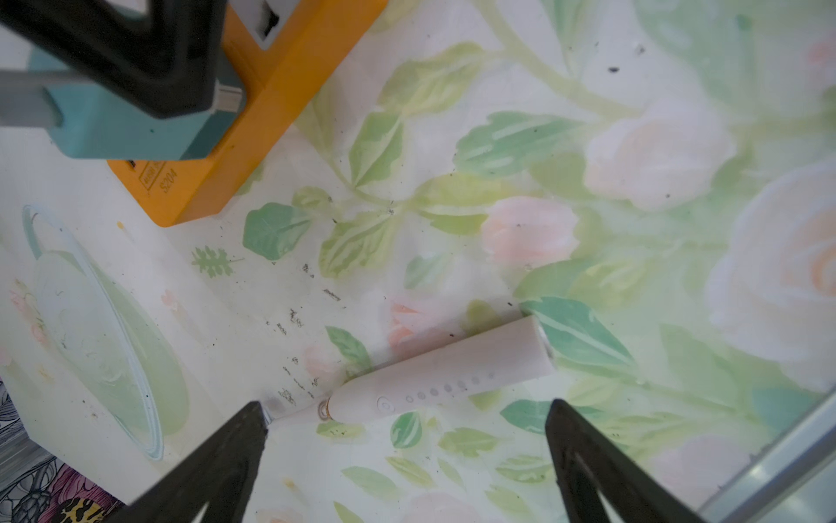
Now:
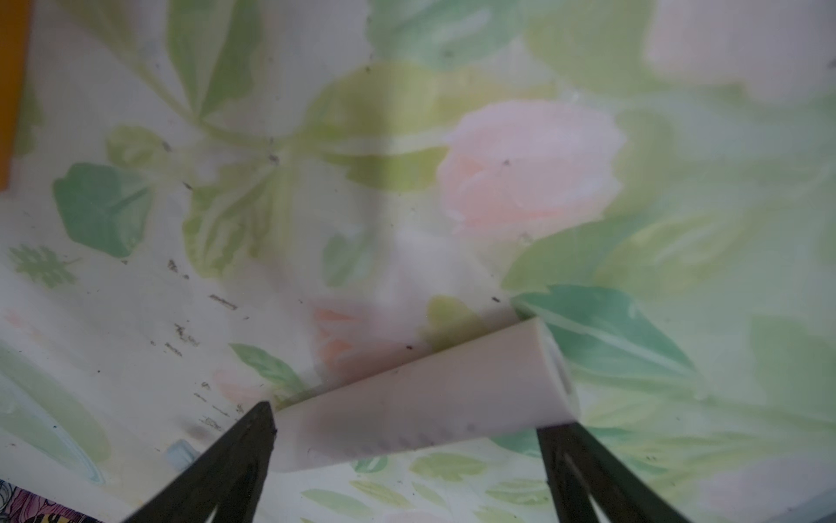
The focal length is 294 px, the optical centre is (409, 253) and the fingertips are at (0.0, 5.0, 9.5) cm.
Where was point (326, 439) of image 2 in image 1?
[393, 389]
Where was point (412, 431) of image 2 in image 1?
[454, 380]
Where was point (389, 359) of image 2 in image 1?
[436, 343]
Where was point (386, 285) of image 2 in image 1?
[443, 290]
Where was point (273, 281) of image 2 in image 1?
[370, 282]
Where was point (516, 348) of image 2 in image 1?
[520, 332]
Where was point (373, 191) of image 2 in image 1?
[444, 233]
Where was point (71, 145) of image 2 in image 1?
[272, 192]
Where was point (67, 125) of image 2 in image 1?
[274, 182]
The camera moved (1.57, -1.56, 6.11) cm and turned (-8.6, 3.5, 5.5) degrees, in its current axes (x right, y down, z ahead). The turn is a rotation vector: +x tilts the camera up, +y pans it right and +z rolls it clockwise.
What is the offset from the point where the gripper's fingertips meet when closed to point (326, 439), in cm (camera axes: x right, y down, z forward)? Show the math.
In image 1: (393, 389)
Lens distortion: small
With the camera's turn undone = (393, 389) rotated by (8.6, -3.5, -5.5) degrees = (387, 341)
Parallax in y = 341 - 439 = -98 px
Pixels from centre = 341 - 253 = 88 px
Depth = (focal length * move down - pixels from centre * move ahead) / parallax = (294 * (-1.56) - 88 * 6.11) / (-98) = (-458.64 - 537.68) / (-98) = -996.32 / (-98) = 10.2 cm
Right of the camera ≈ -2.9 cm
Down from the camera ≈ 6.1 cm
Offset = (right, down, depth) - fingertips = (-2.9, 6.1, 10.2) - (0.0, 5.0, 9.5) = (-2.9, 1.1, 0.7) cm
Would closing now pinch that exact spot? maybe
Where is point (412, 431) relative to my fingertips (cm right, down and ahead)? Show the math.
In image 1: (454, 380)
Lens distortion: small
With the camera's turn undone = (454, 380) rotated by (8.6, -3.5, -5.5) degrees = (443, 326)
Parallax in y = 326 - 431 = -105 px
Pixels from centre = 326 - 253 = 73 px
Depth = (focal length * move down - pixels from centre * move ahead) / parallax = (294 * (-1.56) - 73 * 6.11) / (-105) = (-458.64 - 446.03) / (-105) = -904.67 / (-105) = 8.6 cm
Right of the camera ≈ 0.1 cm
Down from the camera ≈ 4.9 cm
Offset = (right, down, depth) - fingertips = (0.1, 4.9, 8.6) - (0.0, 5.0, 9.5) = (0.1, -0.1, -0.9) cm
Would closing now pinch that exact spot? yes
